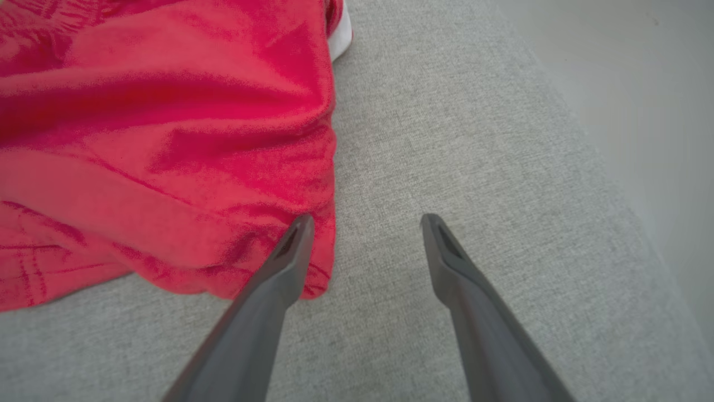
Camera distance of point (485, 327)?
approximately 0.062 meters
